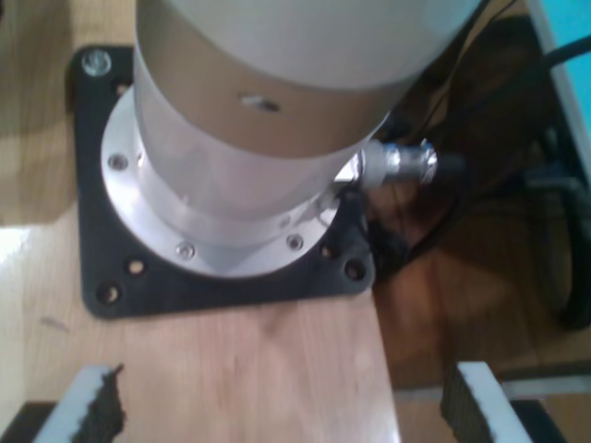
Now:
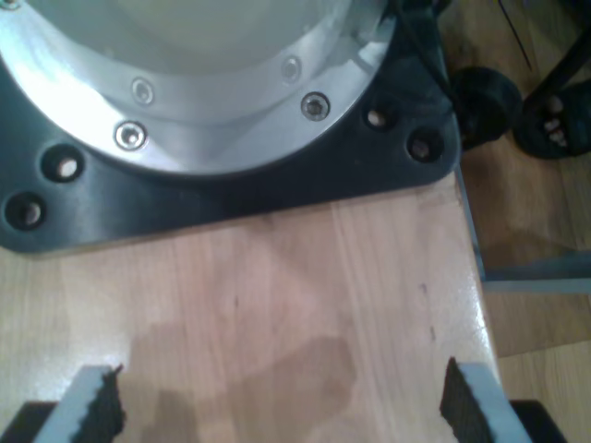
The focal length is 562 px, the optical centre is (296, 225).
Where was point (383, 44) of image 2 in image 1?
[333, 211]
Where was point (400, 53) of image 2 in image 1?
[343, 216]
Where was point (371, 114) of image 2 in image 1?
[324, 249]
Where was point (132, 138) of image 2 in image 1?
[185, 253]
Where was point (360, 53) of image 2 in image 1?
[321, 214]
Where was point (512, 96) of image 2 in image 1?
[403, 247]
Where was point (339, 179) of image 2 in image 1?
[303, 286]
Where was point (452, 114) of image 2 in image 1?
[369, 253]
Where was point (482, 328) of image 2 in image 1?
[387, 386]
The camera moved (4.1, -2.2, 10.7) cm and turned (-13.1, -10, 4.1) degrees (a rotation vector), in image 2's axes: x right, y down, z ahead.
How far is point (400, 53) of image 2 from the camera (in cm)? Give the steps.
Match in image 1: (343, 216)
Lens distortion: small
With the camera's turn undone = (343, 216) rotated by (13.1, 10, -4.1) degrees = (442, 75)
Shift in x = 442 − 400 = 42 px
Pixels from centre = 442 − 296 = 146 px
Depth = (focal length × move right − pixels from centre × move ahead) ÷ shift = (562 × 4.1 − 146 × 10.7) ÷ 42 = (2304.2 − 1562.2) ÷ 42 = 742 ÷ 42 = 17.7 cm
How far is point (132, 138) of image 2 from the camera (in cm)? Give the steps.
Match in image 1: (185, 253)
Lens distortion: small
With the camera's turn undone = (185, 253) rotated by (13.1, 10, -4.1) degrees = (282, 128)
Shift in x = 282 − 132 = 150 px
Pixels from centre = 282 − 296 = -14 px
Depth = (focal length × move right − pixels from centre × move ahead) ÷ shift = (562 × 4.1 − (-14) × 10.7) ÷ 150 = (2304.2 − (-149.8)) ÷ 150 = 2454 ÷ 150 = 16.4 cm
